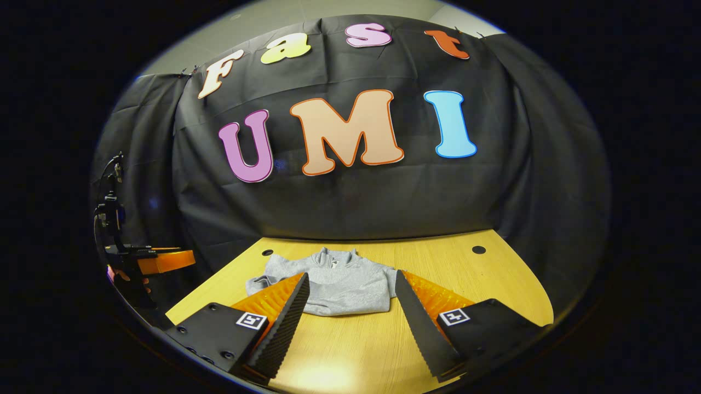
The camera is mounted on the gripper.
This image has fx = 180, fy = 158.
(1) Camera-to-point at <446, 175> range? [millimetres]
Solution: 591
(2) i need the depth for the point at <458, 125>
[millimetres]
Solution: 538
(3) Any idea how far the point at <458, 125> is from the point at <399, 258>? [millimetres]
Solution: 625
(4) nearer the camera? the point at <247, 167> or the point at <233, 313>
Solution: point at <233, 313>
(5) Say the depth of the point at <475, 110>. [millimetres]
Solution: 510
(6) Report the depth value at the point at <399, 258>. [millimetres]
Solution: 582
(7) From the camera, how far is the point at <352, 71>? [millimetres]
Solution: 519
